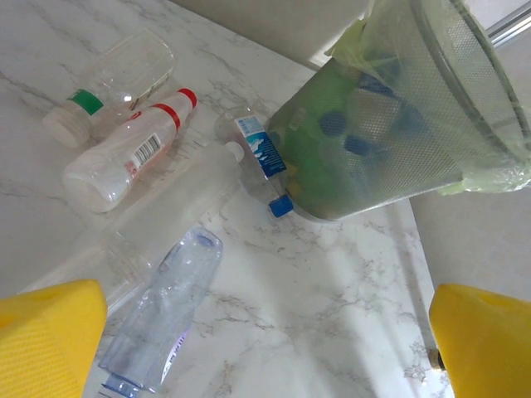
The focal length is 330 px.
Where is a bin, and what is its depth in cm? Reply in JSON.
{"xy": [398, 124], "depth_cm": 34.4}
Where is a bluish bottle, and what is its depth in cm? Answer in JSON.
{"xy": [162, 311], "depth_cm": 34.0}
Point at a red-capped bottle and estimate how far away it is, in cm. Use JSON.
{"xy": [124, 162], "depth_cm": 31.0}
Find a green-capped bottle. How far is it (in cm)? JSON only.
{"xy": [116, 79], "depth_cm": 34.7}
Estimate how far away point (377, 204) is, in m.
0.467
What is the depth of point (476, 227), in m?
0.700
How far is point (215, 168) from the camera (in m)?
0.378
